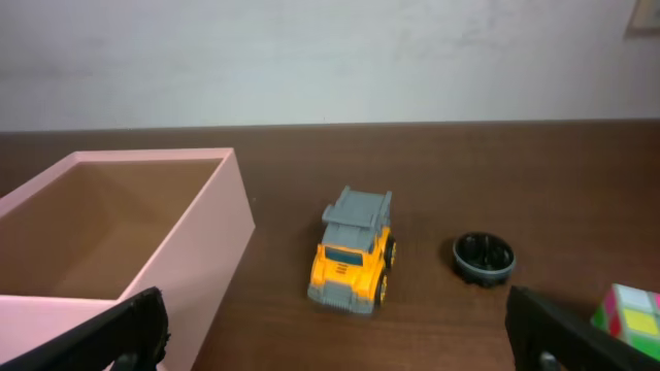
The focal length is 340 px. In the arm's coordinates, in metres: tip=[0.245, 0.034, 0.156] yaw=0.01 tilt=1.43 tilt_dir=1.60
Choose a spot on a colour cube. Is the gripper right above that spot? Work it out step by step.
Colour cube: at (631, 314)
Going straight down, the gripper lands: below the picture
Offset right in the picture ~ 0.177 m
Offset up in the picture ~ 0.068 m
Picture right, in the arm's axes = (cos(yaw), sin(yaw)) = (cos(0.01), sin(0.01)) = (1.000, 0.010)
Picture up, in the arm's axes = (-sin(yaw), cos(yaw)) = (-0.010, 1.000)
Move = offset right * picture right + offset up * picture up = 0.177 * (1.000, 0.010) + 0.068 * (-0.010, 1.000) = (0.176, 0.070) m
Goal = tip + move = (0.245, 0.034) + (0.176, 0.070) = (0.421, 0.104) m
Distance to move = sqrt(0.176**2 + 0.070**2) = 0.189 m
Lined up (within 0.02 m)? 0.189 >= 0.02, so no
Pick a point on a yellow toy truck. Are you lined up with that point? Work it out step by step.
Yellow toy truck: at (354, 249)
Going straight down, the gripper lands: below the picture
Offset right in the picture ~ 0.011 m
Offset up in the picture ~ 0.133 m
Picture right, in the arm's axes = (cos(yaw), sin(yaw)) = (cos(0.01), sin(0.01)) = (1.000, 0.010)
Picture up, in the arm's axes = (-sin(yaw), cos(yaw)) = (-0.010, 1.000)
Move = offset right * picture right + offset up * picture up = 0.011 * (1.000, 0.010) + 0.133 * (-0.010, 1.000) = (0.010, 0.133) m
Goal = tip + move = (0.245, 0.034) + (0.010, 0.133) = (0.255, 0.167) m
Distance to move = sqrt(0.010**2 + 0.133**2) = 0.133 m
Lined up (within 0.02 m)? 0.133 >= 0.02, so no
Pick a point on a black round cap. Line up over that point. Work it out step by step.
Black round cap: at (484, 257)
Going straight down, the gripper lands: below the picture
Offset right in the picture ~ 0.128 m
Offset up in the picture ~ 0.156 m
Picture right, in the arm's axes = (cos(yaw), sin(yaw)) = (cos(0.01), sin(0.01)) = (1.000, 0.010)
Picture up, in the arm's axes = (-sin(yaw), cos(yaw)) = (-0.010, 1.000)
Move = offset right * picture right + offset up * picture up = 0.128 * (1.000, 0.010) + 0.156 * (-0.010, 1.000) = (0.126, 0.157) m
Goal = tip + move = (0.245, 0.034) + (0.126, 0.157) = (0.371, 0.191) m
Distance to move = sqrt(0.126**2 + 0.157**2) = 0.201 m
Lined up to begin with (within 0.02 m)? 0.201 >= 0.02, so no
